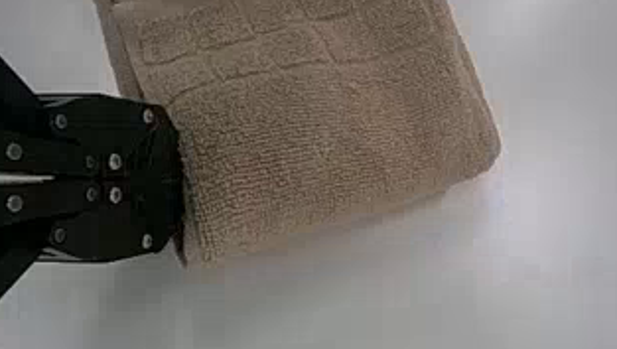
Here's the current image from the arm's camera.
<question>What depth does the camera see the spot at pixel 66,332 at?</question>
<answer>~177 mm.</answer>
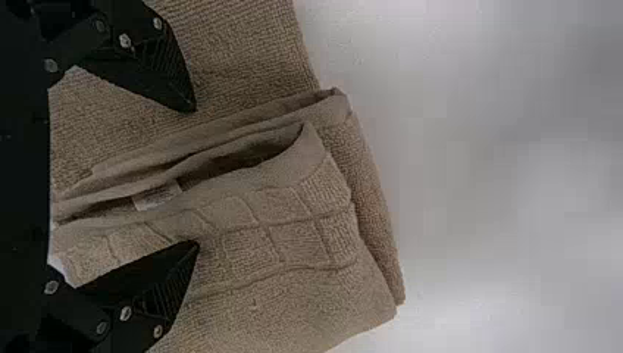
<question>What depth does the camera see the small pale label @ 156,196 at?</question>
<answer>~200 mm.</answer>
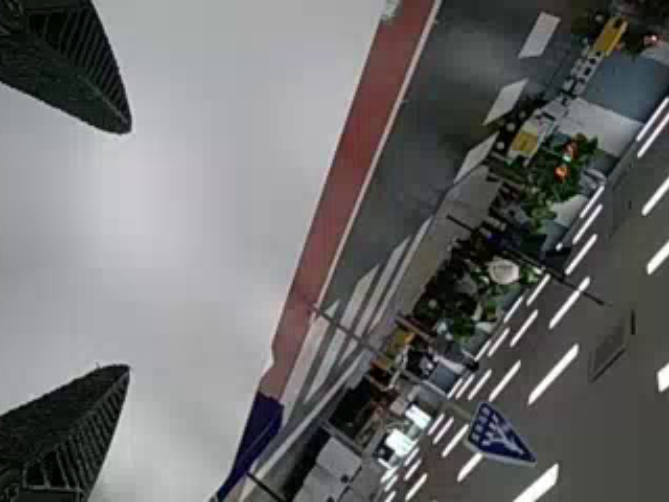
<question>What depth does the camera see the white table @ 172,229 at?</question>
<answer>~347 mm.</answer>
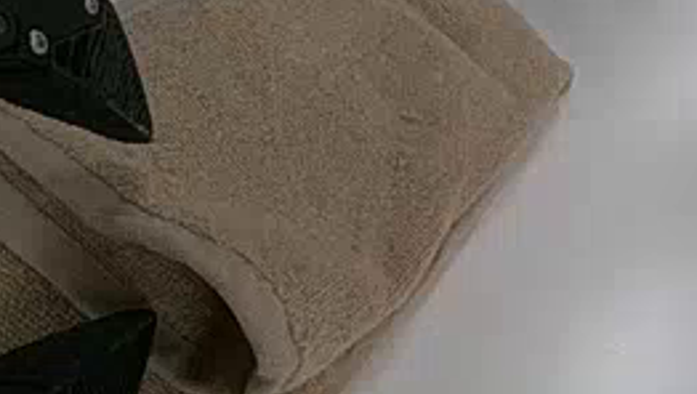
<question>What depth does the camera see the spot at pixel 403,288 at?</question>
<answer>~227 mm.</answer>
